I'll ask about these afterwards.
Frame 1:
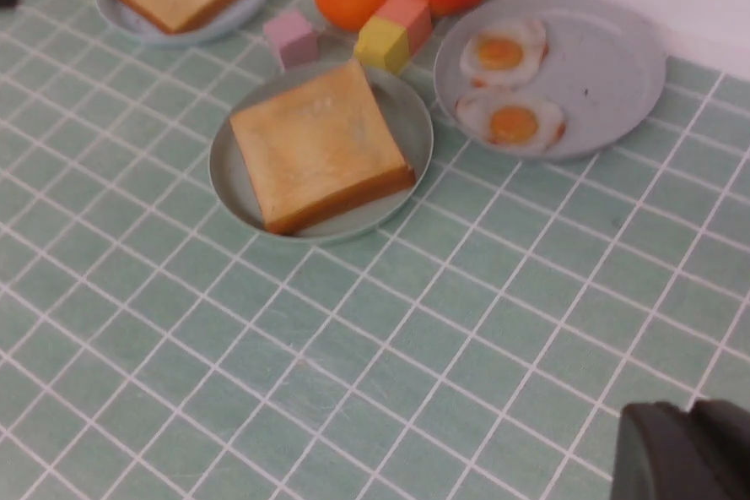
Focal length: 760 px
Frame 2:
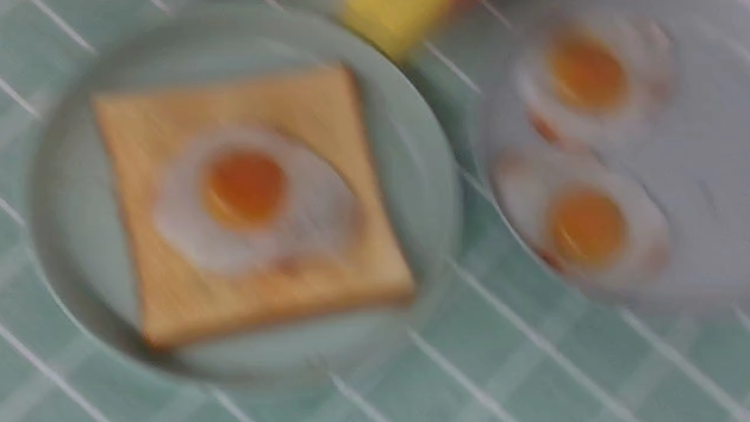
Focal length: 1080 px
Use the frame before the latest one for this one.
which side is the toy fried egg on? right
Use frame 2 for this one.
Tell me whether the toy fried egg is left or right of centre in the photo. left
